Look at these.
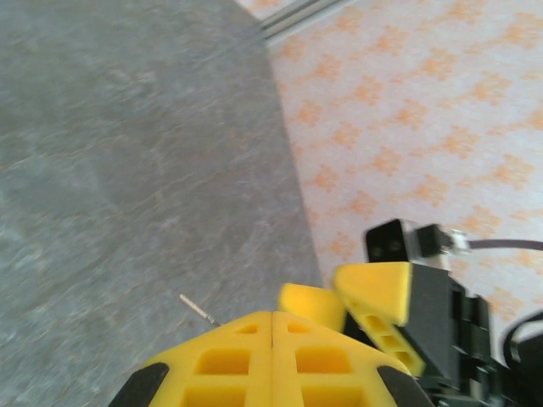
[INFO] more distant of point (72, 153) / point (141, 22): point (141, 22)
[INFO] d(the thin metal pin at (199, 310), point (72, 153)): 18.9 cm
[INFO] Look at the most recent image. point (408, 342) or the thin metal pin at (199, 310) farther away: the thin metal pin at (199, 310)
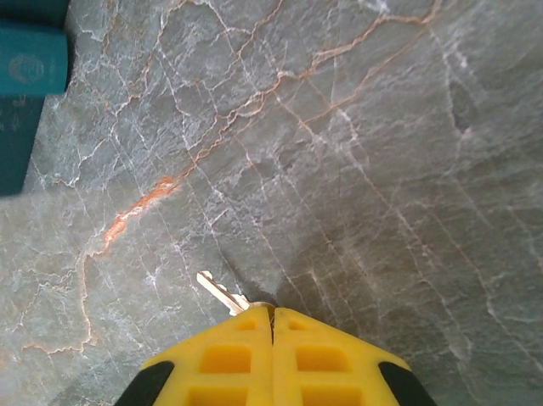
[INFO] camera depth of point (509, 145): 6.0 cm
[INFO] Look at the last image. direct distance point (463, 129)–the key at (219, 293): 8.2 cm
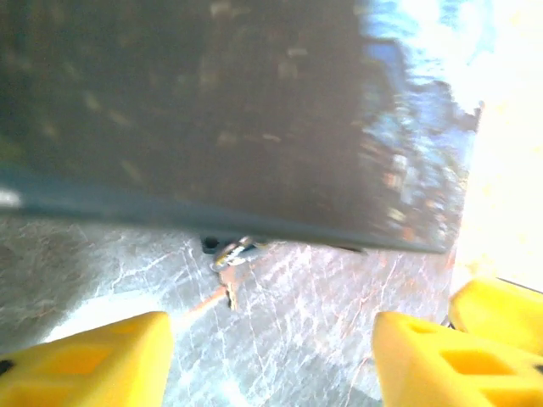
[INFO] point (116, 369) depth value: 6.2 cm
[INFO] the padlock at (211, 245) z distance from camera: 13.3 cm
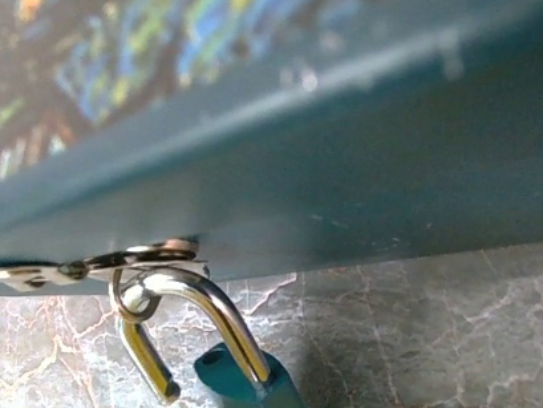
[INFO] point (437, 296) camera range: 9.1 cm
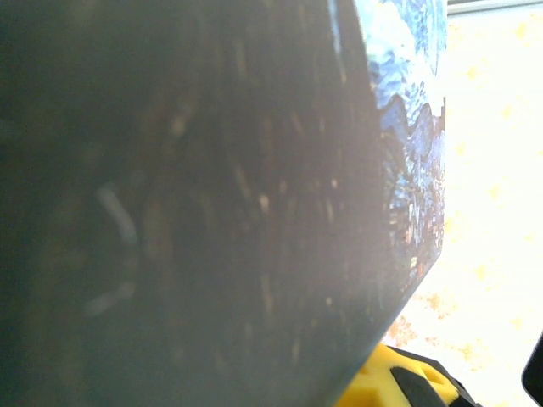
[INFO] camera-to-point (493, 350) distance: 55.3 cm
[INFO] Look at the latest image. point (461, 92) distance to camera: 61.4 cm
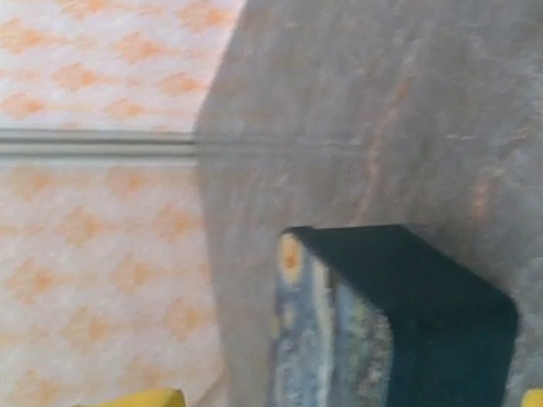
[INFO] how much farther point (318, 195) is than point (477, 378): 21.4 cm
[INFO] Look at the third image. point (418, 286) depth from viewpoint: 39.9 cm
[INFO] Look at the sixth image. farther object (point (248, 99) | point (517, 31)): point (248, 99)
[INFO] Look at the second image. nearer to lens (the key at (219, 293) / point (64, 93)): the key at (219, 293)
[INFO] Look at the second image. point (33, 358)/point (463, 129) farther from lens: point (33, 358)
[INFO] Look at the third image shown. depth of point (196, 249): 12.9 cm
